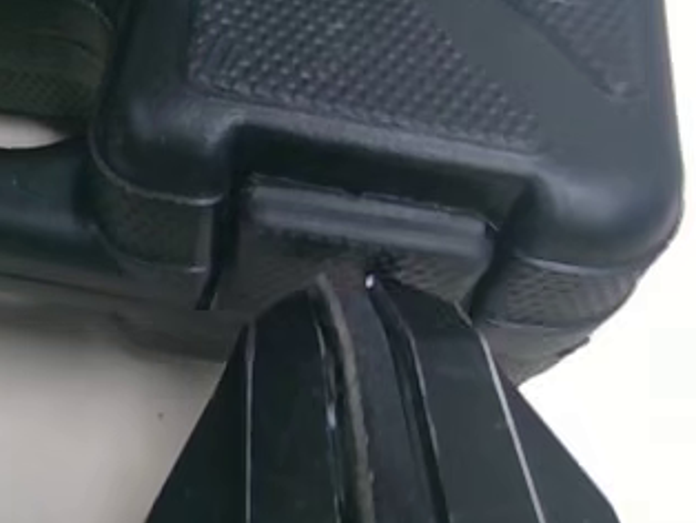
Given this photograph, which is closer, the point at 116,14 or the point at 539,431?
the point at 539,431

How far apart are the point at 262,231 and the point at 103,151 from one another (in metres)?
0.02

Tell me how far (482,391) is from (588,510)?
0.039ft

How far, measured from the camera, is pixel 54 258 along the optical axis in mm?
100

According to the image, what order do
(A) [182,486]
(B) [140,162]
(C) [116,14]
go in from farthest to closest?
(C) [116,14] → (B) [140,162] → (A) [182,486]

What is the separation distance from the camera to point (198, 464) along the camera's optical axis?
66mm

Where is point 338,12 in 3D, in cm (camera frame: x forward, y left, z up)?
(9.3, 0.1, 2.7)

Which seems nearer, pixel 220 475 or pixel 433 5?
pixel 220 475

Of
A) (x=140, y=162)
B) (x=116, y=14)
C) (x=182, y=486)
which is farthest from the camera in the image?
(x=116, y=14)

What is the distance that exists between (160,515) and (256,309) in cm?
4.4

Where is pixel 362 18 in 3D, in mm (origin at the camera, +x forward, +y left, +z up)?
(93, -1, 26)

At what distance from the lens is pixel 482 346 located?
0.08m

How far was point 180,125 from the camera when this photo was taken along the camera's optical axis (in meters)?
0.09

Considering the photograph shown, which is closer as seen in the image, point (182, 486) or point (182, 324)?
point (182, 486)

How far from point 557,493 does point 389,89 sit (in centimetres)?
4.5

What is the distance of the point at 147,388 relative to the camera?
125 millimetres

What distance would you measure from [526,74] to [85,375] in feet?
0.24

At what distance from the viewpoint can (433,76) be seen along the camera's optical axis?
0.09 metres

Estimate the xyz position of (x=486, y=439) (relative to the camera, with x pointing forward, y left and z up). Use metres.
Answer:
(0.066, -0.010, -0.013)

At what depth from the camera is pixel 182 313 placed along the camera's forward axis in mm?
109

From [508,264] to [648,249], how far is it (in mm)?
15

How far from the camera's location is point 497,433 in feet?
0.22

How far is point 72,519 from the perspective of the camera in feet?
0.38
